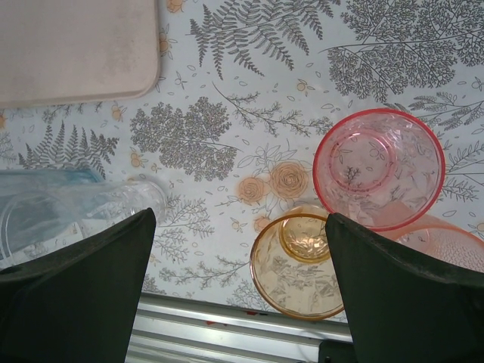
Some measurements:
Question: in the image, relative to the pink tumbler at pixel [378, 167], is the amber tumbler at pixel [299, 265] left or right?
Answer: left

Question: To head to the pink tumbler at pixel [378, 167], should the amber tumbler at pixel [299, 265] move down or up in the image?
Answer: up

